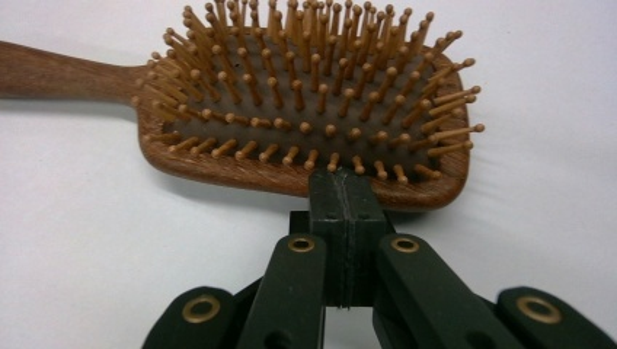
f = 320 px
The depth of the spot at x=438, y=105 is 10 centimeters.
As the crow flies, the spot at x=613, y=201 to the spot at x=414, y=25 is 12 centimeters.
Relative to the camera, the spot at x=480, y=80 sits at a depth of 16 centimeters.
